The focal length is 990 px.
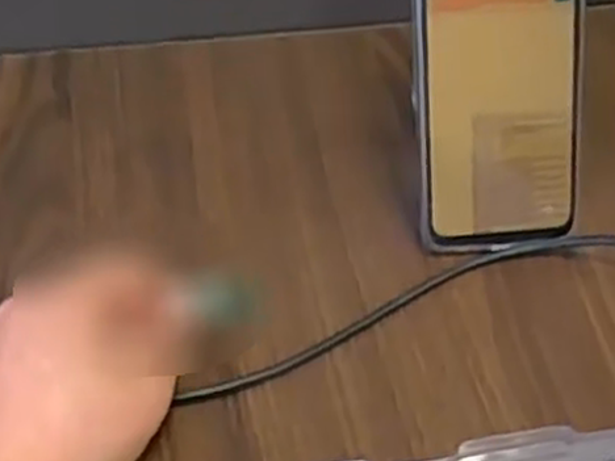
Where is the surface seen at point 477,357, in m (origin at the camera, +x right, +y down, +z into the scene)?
(0.074, 0.055, 0.421)

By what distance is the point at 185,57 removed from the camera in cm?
58.9

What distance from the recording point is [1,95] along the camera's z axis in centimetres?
55.8

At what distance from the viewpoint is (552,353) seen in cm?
42.1

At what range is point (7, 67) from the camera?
1.902 feet

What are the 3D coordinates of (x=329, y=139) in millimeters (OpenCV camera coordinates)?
(13, -47, 531)

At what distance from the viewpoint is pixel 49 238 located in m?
0.479

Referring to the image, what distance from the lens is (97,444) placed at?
0.346 metres

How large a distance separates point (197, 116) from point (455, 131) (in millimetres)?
157

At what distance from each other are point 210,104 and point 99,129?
6.0cm

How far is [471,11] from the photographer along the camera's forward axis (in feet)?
1.425

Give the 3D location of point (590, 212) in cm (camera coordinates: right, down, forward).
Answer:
(14.4, -1.0, 49.2)

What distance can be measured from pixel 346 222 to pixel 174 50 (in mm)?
174

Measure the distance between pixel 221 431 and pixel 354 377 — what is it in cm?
5.9

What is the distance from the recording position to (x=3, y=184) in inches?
19.84

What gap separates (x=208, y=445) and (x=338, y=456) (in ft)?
0.167

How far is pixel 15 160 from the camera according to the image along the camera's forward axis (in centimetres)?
51.7
